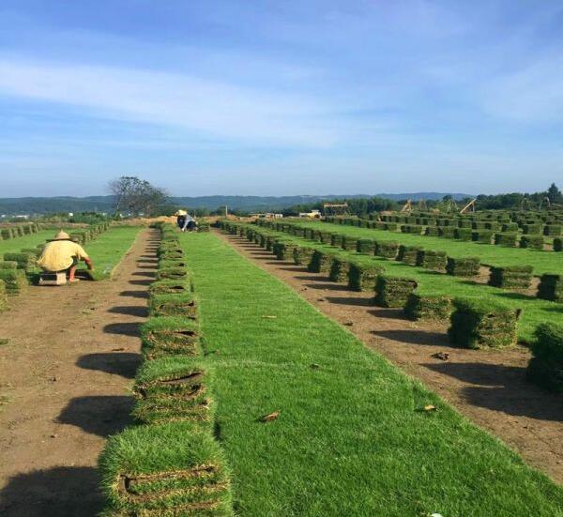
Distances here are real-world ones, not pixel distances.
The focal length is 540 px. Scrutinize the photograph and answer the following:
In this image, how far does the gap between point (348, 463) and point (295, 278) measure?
18866 mm

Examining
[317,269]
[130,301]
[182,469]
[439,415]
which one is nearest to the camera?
[182,469]

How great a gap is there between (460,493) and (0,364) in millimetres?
9411

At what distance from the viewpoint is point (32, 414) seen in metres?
8.62

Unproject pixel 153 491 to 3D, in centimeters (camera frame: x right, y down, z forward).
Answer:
(-120, 218, 509)

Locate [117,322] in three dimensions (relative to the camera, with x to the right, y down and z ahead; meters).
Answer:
(-4.61, 1.80, 15.27)

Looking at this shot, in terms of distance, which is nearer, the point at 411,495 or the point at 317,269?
the point at 411,495

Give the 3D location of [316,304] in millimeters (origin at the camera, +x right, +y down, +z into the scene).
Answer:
(1200, 1568, 18484)

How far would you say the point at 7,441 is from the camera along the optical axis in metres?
7.64

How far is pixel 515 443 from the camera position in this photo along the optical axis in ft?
25.2

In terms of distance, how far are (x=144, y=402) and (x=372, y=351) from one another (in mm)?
6011

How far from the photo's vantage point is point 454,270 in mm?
25859

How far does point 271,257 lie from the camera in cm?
3566

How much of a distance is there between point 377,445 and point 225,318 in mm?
8248

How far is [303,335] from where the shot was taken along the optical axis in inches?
519

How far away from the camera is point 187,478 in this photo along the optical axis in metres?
5.18

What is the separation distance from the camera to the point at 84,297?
62.8ft

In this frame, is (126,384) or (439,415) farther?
(126,384)

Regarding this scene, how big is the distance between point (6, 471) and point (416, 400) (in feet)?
19.9

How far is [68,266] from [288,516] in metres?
18.5

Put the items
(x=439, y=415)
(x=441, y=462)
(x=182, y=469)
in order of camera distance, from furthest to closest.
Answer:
(x=439, y=415), (x=441, y=462), (x=182, y=469)

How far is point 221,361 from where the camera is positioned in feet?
35.0

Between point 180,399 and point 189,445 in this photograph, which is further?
point 180,399
